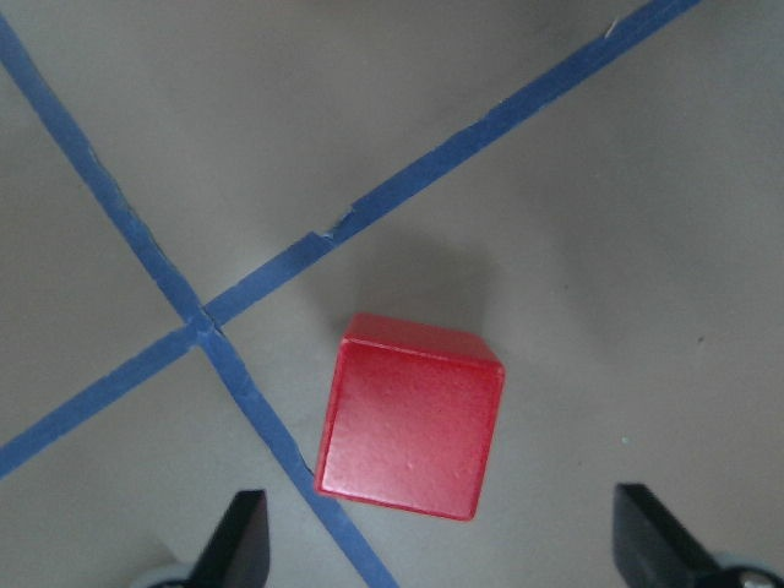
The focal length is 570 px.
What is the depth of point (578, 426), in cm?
21.6
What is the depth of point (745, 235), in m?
0.208
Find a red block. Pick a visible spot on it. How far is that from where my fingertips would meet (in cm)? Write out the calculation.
Where the fingertips would meet: pixel (436, 499), depth ≈ 16.0 cm
Red block: pixel (414, 398), depth ≈ 16.6 cm
Forward = object depth - fingertip depth = 16.6 - 16.0 = 0.6 cm
Right of the fingertips ≈ -0.6 cm
Down from the fingertips ≈ -2.7 cm
Total distance = sqrt(forward^2 + right^2 + down^2) = sqrt(0.6^2 + (-0.6)^2 + (-2.7)^2) = 2.8 cm
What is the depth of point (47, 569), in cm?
22.3
